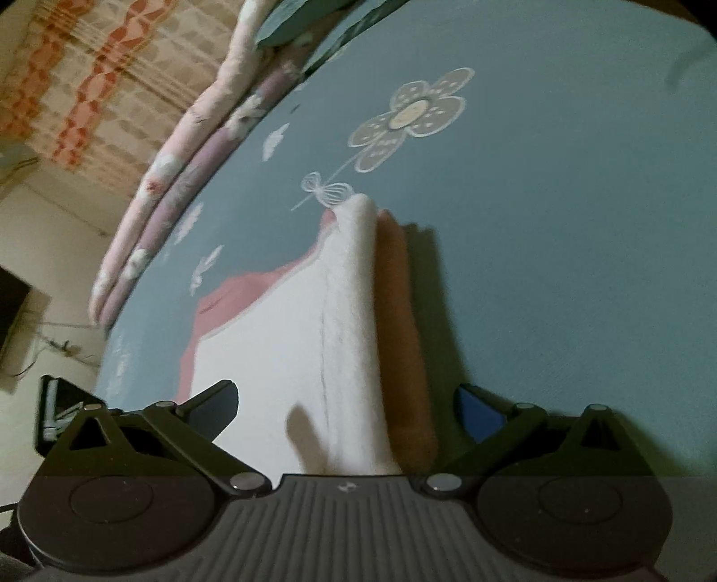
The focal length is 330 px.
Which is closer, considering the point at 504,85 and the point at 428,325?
the point at 428,325

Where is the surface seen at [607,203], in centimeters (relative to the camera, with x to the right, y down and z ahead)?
(12.9, -5.0, 12.1)

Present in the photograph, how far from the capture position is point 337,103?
44.6cm

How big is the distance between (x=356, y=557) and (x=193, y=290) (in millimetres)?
535

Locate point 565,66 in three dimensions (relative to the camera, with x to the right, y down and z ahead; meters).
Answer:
(0.171, -0.187, 0.165)

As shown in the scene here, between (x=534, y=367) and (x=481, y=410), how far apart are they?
44mm

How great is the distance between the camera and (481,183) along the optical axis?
0.611 ft

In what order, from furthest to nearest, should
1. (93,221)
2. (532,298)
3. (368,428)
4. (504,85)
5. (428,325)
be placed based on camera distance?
(93,221) > (504,85) > (428,325) > (532,298) > (368,428)

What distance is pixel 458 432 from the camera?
121 millimetres

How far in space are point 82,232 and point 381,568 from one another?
313.4 centimetres

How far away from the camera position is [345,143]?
1.164 ft

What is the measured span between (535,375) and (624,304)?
0.051 m

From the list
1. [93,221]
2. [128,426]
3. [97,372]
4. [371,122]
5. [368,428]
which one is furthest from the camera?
[93,221]

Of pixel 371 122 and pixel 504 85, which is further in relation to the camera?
pixel 371 122

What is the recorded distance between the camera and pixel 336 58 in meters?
0.639

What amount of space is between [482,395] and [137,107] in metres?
2.779

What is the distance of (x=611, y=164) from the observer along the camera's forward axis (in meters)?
0.124

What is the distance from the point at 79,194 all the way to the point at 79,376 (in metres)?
1.697

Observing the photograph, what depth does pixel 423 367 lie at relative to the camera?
15.6 cm

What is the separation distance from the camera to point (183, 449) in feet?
0.220

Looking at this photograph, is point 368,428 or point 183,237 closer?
point 368,428

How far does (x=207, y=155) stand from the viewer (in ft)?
2.953

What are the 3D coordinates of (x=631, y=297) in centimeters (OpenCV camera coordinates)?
(11.8, -0.3, 10.0)
